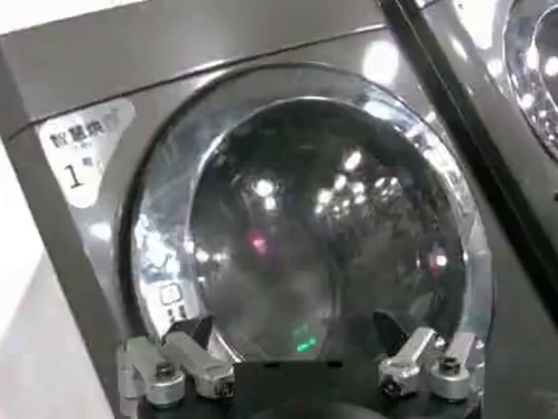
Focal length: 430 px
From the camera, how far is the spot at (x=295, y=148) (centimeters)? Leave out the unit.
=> 64.6
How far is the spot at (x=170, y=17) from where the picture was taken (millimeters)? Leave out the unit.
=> 641
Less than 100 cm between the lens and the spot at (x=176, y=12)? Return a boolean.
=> True
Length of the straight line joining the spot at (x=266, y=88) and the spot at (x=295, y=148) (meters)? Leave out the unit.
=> 0.096
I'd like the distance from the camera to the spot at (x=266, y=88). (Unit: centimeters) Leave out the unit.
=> 62.0
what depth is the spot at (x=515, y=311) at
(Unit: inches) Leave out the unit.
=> 27.4
